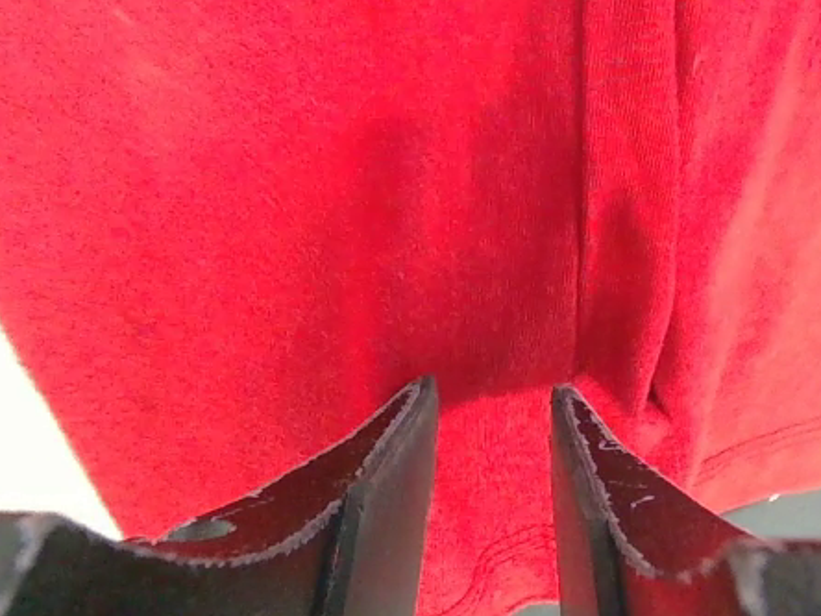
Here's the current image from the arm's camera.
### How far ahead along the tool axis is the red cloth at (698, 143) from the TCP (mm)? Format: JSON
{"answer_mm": 37}

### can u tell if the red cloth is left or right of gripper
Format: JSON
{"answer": "right"}

